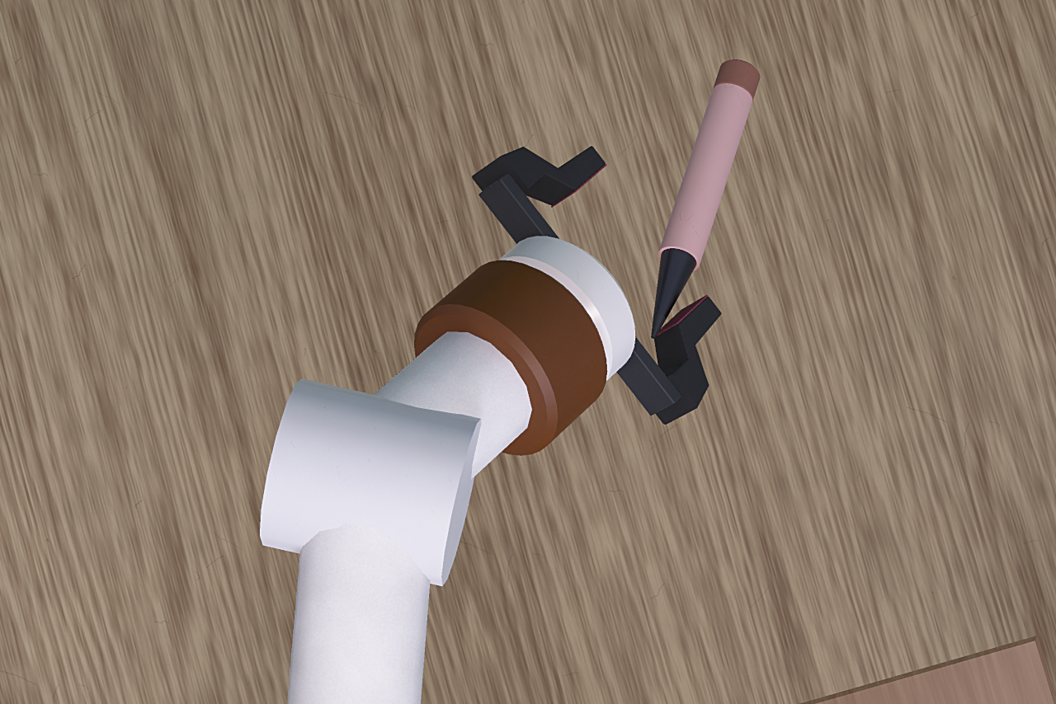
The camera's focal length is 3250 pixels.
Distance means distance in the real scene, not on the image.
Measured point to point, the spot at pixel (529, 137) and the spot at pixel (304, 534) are 1.0 meters apart.
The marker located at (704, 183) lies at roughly 1.4 meters from the camera.
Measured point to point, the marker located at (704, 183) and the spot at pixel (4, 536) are 1.0 meters apart.
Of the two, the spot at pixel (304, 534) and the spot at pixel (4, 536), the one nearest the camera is the spot at pixel (304, 534).
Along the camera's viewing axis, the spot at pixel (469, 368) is 1.3 meters out.
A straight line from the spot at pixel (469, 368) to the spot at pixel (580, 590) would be 0.9 meters long.
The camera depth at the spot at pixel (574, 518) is 2.2 meters.
